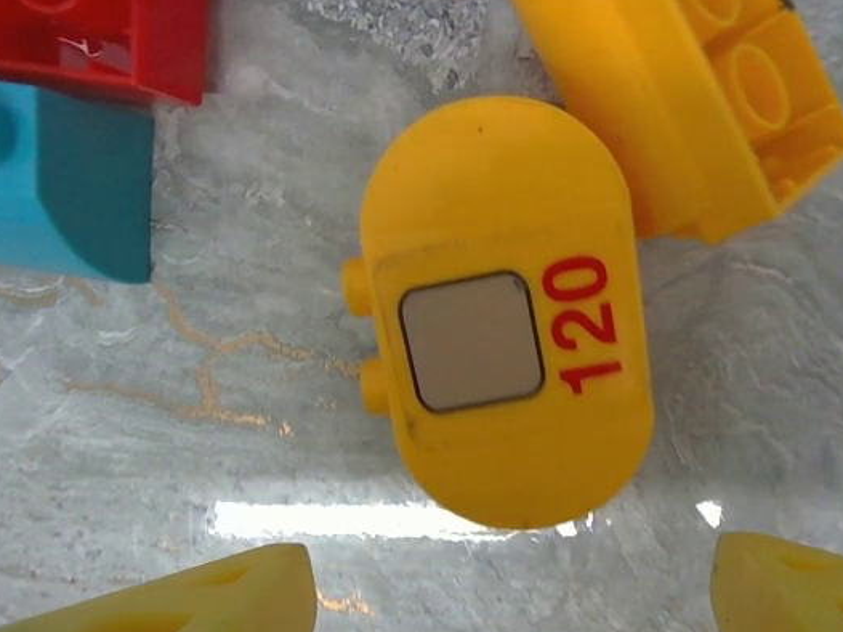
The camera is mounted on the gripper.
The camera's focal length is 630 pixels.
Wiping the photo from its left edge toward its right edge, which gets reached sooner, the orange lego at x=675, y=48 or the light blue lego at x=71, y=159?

the light blue lego

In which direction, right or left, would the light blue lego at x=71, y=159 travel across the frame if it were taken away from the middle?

left

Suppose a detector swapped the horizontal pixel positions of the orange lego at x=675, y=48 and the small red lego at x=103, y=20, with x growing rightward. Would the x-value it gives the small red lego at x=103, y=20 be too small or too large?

too large

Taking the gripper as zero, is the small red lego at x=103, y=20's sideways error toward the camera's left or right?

left

